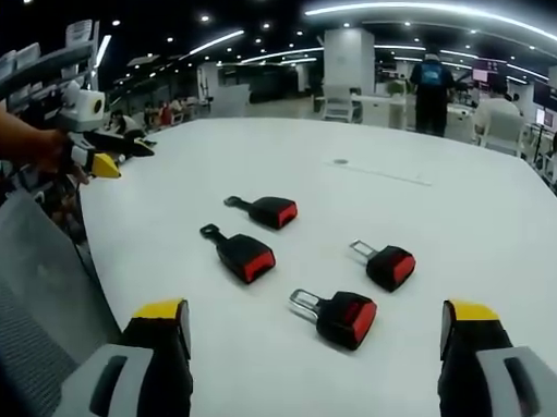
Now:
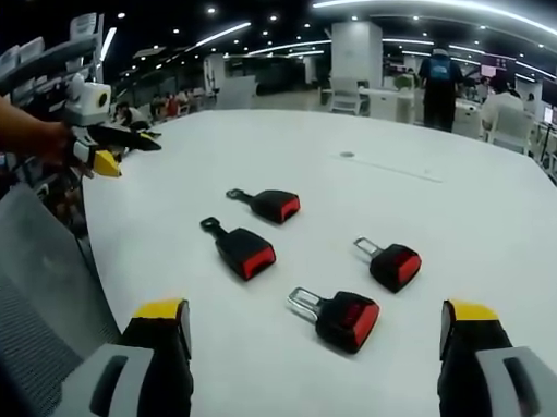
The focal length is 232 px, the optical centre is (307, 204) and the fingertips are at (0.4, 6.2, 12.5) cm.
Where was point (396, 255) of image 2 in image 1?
[391, 256]
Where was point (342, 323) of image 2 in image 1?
[342, 322]
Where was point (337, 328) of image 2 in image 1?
[337, 326]
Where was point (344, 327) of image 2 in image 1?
[344, 324]
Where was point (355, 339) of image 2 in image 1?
[355, 336]
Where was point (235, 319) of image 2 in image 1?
[237, 320]
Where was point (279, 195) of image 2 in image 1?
[276, 202]
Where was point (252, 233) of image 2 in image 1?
[252, 238]
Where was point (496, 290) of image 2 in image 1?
[490, 288]
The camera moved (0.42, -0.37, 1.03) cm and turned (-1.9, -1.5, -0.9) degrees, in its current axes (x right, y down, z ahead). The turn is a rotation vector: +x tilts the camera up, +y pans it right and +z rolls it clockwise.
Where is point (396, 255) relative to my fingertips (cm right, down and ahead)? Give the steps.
Match in image 1: (391, 256)
Lens distortion: small
Without the rotation = (391, 256) rotated by (1.9, 1.5, 0.9) degrees = (397, 250)
Disparity in y = 250 - 255 = -5 px, too small to triangulate
Estimated depth: about 24.7 cm
Right of the camera: about 10.2 cm
Down from the camera: about 5.8 cm
Offset = (right, down, depth) - fingertips = (10.2, 5.8, 24.7) - (0.4, 6.2, 12.5) = (9.8, -0.4, 12.2) cm
Would the fingertips close on that exact spot? no
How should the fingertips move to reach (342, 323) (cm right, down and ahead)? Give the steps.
Match in image 1: (342, 322)
Lens distortion: too large to triangulate
Estimated depth: about 17.9 cm
Right of the camera: about 3.1 cm
Down from the camera: about 10.3 cm
Offset = (right, down, depth) - fingertips = (3.1, 10.3, 17.9) - (0.4, 6.2, 12.5) = (2.7, 4.1, 5.4) cm
Would the fingertips close on that exact spot? no
